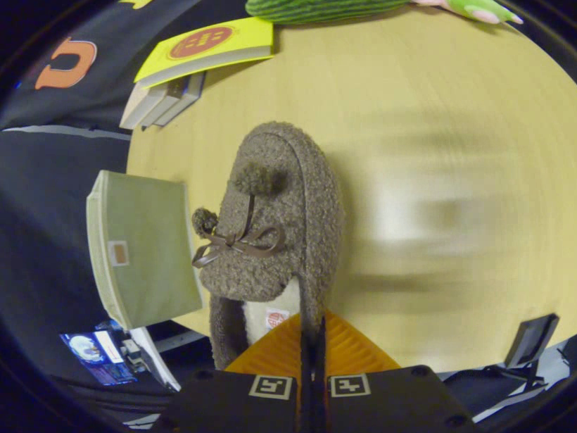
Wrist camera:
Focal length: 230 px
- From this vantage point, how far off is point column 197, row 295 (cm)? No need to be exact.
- About 38 cm
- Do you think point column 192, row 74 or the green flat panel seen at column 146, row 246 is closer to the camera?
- The green flat panel seen at column 146, row 246
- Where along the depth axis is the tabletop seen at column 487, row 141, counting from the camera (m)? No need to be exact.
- About 0.16 m
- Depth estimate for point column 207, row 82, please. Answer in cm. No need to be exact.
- About 42 cm
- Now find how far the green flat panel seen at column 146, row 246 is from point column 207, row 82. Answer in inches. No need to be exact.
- About 17 in
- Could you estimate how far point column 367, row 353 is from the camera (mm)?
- About 84 mm
